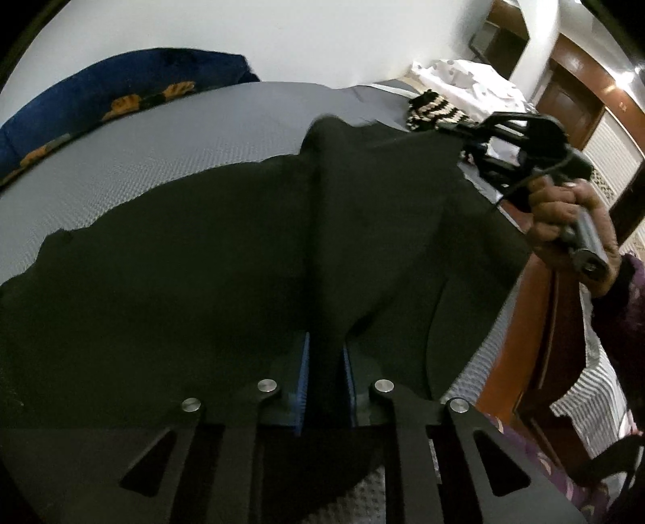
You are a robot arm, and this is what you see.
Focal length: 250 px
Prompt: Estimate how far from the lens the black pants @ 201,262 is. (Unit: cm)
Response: 14.4 cm.

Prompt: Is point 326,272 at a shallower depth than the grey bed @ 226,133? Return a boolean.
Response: true

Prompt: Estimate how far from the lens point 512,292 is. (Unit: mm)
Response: That's 211 mm.

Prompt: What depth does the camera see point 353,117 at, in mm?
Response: Looks like 382 mm.

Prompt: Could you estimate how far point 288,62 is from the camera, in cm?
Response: Point 288,62 sits about 44.4 cm away.

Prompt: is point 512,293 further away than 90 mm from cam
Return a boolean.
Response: true

